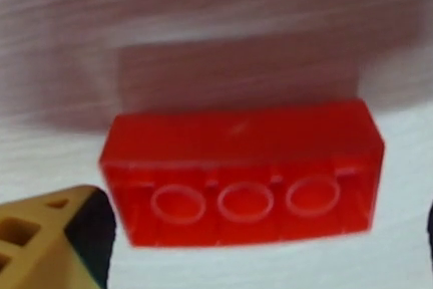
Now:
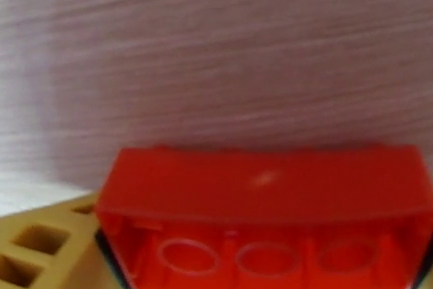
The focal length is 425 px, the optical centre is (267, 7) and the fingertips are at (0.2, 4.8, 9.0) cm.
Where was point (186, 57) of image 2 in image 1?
[198, 30]
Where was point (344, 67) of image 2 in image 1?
[327, 35]
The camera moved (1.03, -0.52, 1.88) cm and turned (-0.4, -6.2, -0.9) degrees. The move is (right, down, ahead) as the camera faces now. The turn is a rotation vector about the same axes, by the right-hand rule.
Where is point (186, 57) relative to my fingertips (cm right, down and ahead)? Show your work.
In image 1: (198, 30)
Lens distortion: small
Corrected for the turn = (198, 30) rotated by (0.4, 6.2, 0.9) degrees = (244, 26)
Shift in x = 244 - 186 = 58 px
Pixels from centre = 244 - 267 = -23 px
Depth = (focal length · move right - pixels from centre · move ahead) / shift = (425 · 1.03 - (-23) · 1.88) / 58 = (437.75 - (-43.24)) / 58 = 480.99 / 58 = 8.3 cm
Right of the camera = (x - centre x) · depth / focal length = (186 - 267) · 8.3 / 425 = -1.6 cm
Down from the camera = (y - centre y) · depth / focal length = (57 - 7) · 8.3 / 425 = 1.0 cm
From the fingertips = (right, down, depth) - fingertips = (-1.6, 1.0, 8.3) - (0.2, 4.8, 9.0) = (-1.8, -3.8, -0.7) cm
Between the fingers? no
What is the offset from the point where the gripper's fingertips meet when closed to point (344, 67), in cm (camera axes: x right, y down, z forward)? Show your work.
In image 1: (327, 35)
Lens distortion: small
Corrected for the turn = (327, 35) rotated by (0.4, 6.2, 0.9) degrees = (374, 34)
Shift in y = 34 - 67 = -33 px
Pixels from centre = 34 - 7 = 27 px
Depth = (focal length · move down - pixels from centre · move ahead) / shift = (425 · (-0.52) - 27 · 1.88) / (-33) = (-221 - 50.76) / (-33) = -271.76 / (-33) = 8.2 cm
Right of the camera = (x - centre x) · depth / focal length = (344 - 267) · 8.2 / 425 = 1.5 cm
Down from the camera = (y - centre y) · depth / focal length = (67 - 7) · 8.2 / 425 = 1.2 cm
From the fingertips = (right, down, depth) - fingertips = (1.5, 1.2, 8.2) - (0.2, 4.8, 9.0) = (1.3, -3.6, -0.8) cm
Between the fingers? no
